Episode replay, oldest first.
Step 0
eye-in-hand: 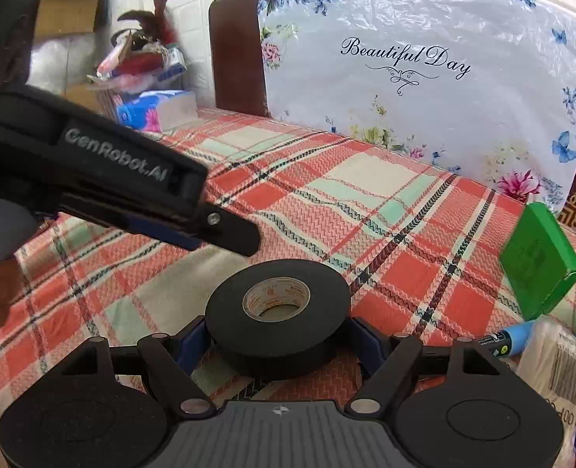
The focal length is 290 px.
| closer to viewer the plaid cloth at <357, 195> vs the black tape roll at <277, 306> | The black tape roll |
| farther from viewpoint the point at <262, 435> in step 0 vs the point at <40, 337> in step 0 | The point at <40, 337> in step 0 |
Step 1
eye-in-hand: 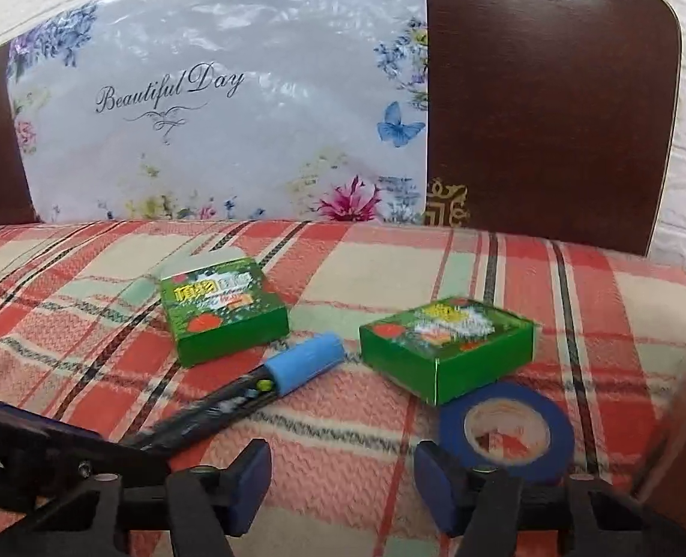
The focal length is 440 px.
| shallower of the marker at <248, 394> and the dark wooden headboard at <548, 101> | The marker |
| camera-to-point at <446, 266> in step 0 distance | 6.9 inches |
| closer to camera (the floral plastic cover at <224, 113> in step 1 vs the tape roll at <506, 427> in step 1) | The tape roll |
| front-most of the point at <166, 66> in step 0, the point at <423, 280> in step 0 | The point at <423, 280> in step 0 |
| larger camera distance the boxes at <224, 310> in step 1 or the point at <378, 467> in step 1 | The boxes at <224, 310> in step 1 |
